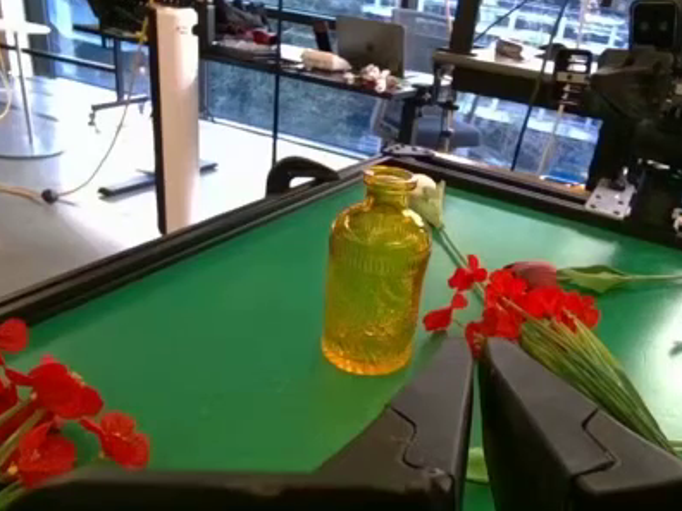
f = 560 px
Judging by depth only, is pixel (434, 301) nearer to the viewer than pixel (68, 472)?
no
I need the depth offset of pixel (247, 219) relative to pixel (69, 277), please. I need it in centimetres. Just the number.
14.6
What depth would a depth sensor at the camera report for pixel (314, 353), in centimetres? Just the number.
39.7
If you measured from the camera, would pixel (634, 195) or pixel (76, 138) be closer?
pixel (634, 195)
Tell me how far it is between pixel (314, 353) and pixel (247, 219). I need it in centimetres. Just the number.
21.7
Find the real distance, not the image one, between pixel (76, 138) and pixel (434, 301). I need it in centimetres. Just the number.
396.0
